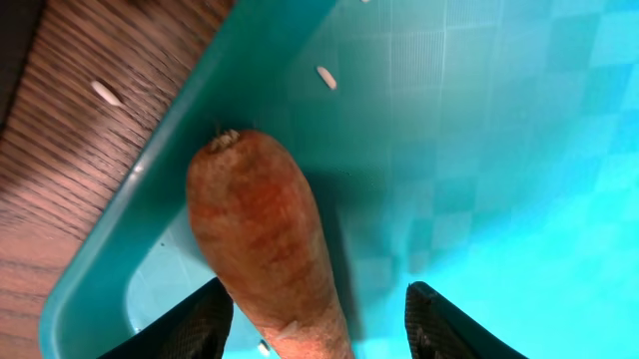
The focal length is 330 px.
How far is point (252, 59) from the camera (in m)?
0.072
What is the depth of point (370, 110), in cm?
8.1
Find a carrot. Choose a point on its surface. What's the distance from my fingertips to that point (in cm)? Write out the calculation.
Where the fingertips would meet: at (317, 294), depth ≈ 9.5 cm
Carrot: at (256, 224), depth ≈ 6.2 cm
Ahead = object depth - fingertip depth = 6.2 - 9.5 = -3.3 cm
Right of the fingertips ≈ -1.1 cm
Down from the fingertips ≈ -2.5 cm
Total distance = √(ahead² + right² + down²) = √((-3.3)² + (-1.1)² + (-2.5)²) = 4.3 cm
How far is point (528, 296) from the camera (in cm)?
11.7
